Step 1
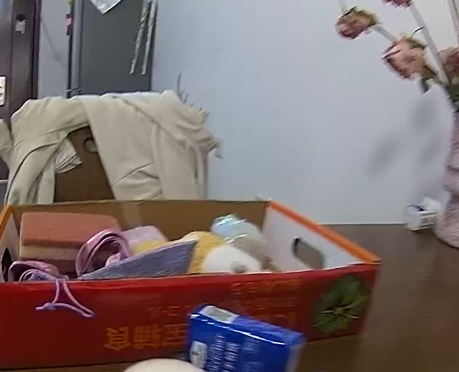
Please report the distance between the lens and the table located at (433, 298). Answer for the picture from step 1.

~485 mm.

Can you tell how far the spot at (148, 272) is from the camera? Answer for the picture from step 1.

~303 mm.

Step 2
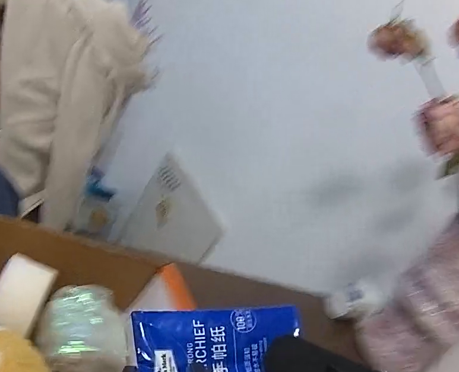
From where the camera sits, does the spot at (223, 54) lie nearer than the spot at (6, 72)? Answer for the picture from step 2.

Nope.

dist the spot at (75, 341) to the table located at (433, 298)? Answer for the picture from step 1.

~413 mm.

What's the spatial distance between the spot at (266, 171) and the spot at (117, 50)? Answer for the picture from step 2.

~436 mm.

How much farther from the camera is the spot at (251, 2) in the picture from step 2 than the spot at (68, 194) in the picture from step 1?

266 mm.

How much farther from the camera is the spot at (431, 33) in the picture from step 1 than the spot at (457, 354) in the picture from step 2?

307 mm.

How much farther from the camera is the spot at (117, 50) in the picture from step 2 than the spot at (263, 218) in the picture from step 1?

250 mm.

